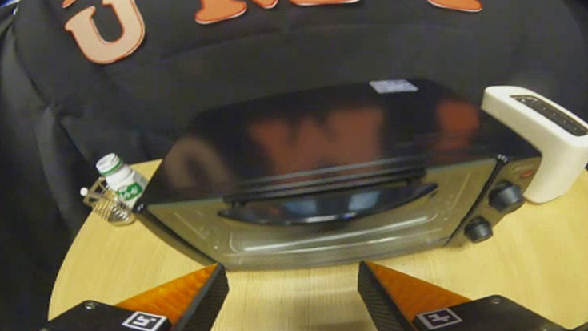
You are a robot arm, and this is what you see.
> Work out how far the toaster oven at <334, 177> is from the camera's viewpoint. No need to be exact.
179 millimetres
> Estimate how far from the lens the point at <276, 133> is. No need to be exact.
247 millimetres
> In terms of depth, which comes first from the camera: the point at <270, 152> or the point at <256, 13>?
the point at <270, 152>
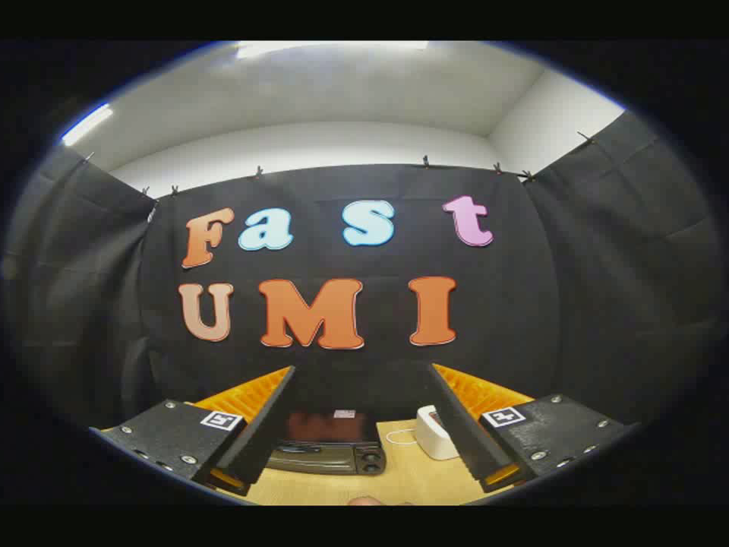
> Work out how far the point at <328, 281> is from the camera's viewpoint. No need to be exact.
786 millimetres
> Estimate how far from the lens the point at <500, 280> is. No need to be exact.
784 millimetres
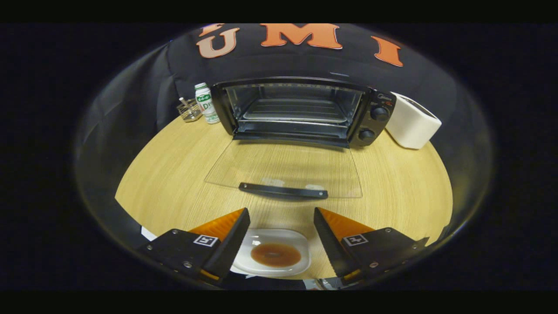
> Work out how far the dark bar handle at <284, 191> is from the camera's viewpoint. No need to be exact.
210 millimetres
> Estimate how far from the lens the point at <391, 201> is. No need to be exact.
219 millimetres
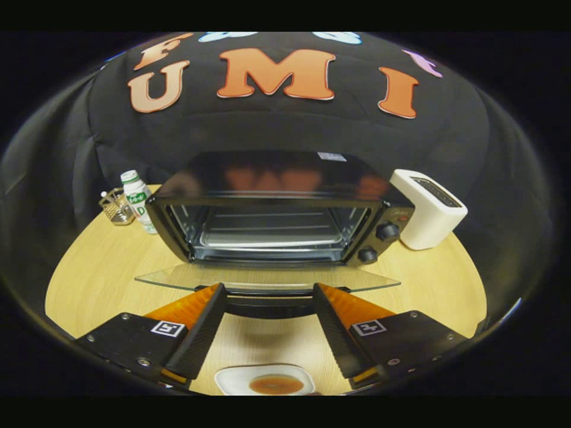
> Work out how far the white toaster at <429, 211> is from the camera's viewpoint. No need to be exact.
312 millimetres
> Estimate how far from the lens the point at <269, 198> is. No need to be exact.
218 millimetres
